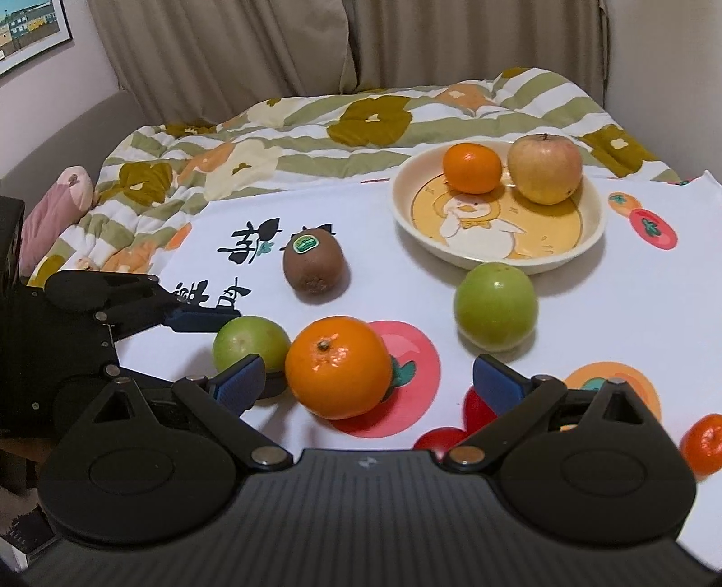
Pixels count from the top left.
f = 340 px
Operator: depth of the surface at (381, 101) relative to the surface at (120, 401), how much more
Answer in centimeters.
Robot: 85.0 cm
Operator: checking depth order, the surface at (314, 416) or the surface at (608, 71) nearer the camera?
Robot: the surface at (314, 416)
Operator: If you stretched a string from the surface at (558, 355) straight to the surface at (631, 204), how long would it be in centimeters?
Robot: 22.4 cm
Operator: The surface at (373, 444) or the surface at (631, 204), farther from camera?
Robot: the surface at (631, 204)
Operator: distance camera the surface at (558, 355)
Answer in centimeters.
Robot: 19.2 cm
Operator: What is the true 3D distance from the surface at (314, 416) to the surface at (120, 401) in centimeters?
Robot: 14.3 cm
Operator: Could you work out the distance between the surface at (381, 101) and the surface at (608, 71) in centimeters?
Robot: 98.6 cm
